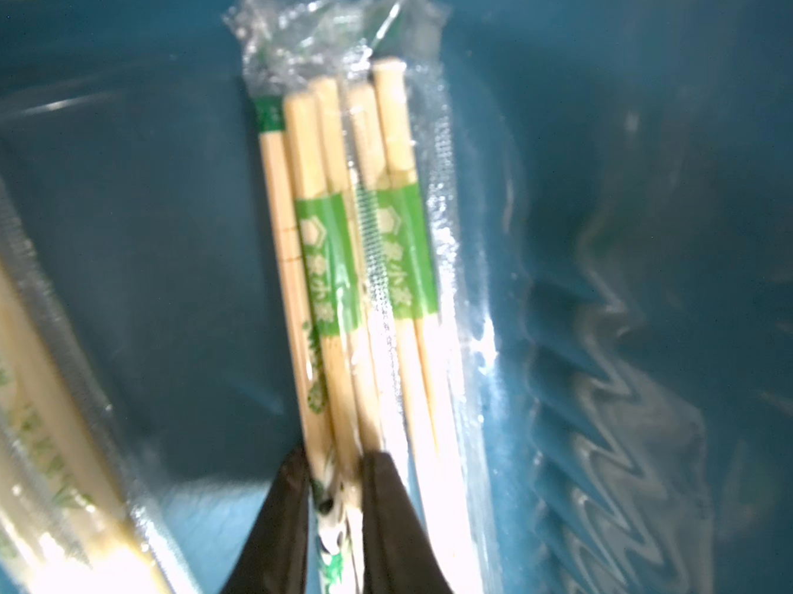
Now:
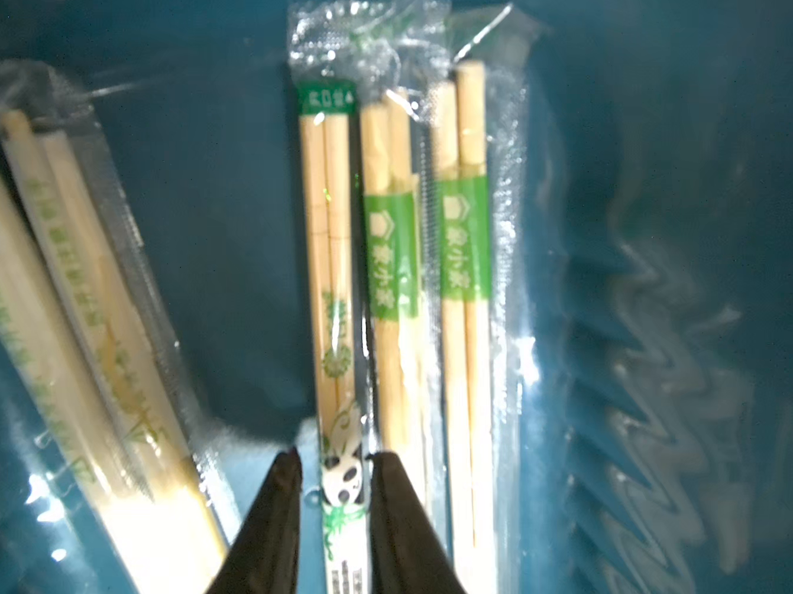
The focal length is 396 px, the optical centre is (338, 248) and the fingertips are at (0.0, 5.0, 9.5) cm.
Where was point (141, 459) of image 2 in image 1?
[72, 524]
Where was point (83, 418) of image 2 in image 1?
out of view
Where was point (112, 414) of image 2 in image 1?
[32, 480]
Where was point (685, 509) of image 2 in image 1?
[645, 535]
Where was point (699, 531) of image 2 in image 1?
[658, 556]
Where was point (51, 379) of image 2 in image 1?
out of view
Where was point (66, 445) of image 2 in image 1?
out of view
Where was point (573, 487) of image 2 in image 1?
[543, 511]
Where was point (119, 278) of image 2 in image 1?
[30, 331]
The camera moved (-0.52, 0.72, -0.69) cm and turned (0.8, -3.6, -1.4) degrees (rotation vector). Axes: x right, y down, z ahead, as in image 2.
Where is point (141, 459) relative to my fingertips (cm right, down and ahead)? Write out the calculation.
Same point in image 1: (72, 524)
Lens distortion: small
Without the rotation = (72, 524) rotated by (-0.8, 3.6, 1.4) degrees = (98, 515)
Parallax in y = 515 − 459 = 56 px
Pixels from centre = 515 − 248 = 267 px
Depth = (focal length × move down − pixels from centre × move ahead) / parallax = (396 × 0.72 − 267 × (-0.69)) / 56 = (285.12 − (-184.23)) / 56 = 469.35 / 56 = 8.4 cm
Right of the camera ≈ -4.2 cm
Down from the camera ≈ 4.2 cm
From the fingertips = (right, down, depth) − fingertips = (-4.2, 4.2, 8.4) − (0.0, 5.0, 9.5) = (-4.2, -0.8, -1.1) cm
If I closed now, would that point be between the fingertips? maybe
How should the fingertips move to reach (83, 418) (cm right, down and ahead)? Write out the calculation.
Same point in image 1: out of view, so can't triangulate
Depth by eye ≈ 8.8 cm
Right of the camera ≈ -5.7 cm
Down from the camera ≈ 3.6 cm
From the fingertips = (right, down, depth) − fingertips = (-5.7, 3.6, 8.8) − (0.0, 5.0, 9.5) = (-5.7, -1.4, -0.7) cm
If I closed now, would that point be between the fingertips? no
